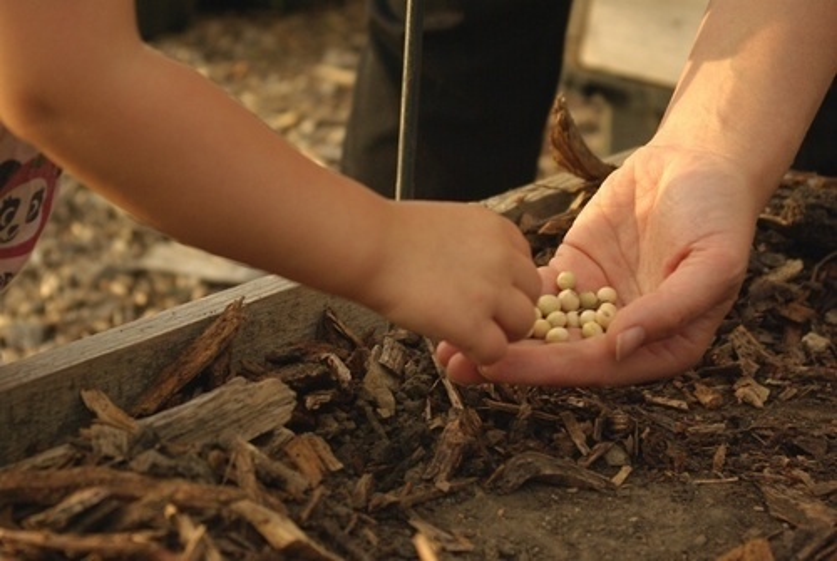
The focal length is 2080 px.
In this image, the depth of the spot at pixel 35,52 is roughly 864 millimetres.
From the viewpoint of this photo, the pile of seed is 1070 millimetres away.
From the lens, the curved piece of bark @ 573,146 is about 1244 millimetres away.
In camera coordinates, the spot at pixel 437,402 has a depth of 1080 millimetres.
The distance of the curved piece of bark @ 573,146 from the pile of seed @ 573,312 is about 199 millimetres.
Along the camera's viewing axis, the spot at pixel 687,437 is 1075 millimetres out.
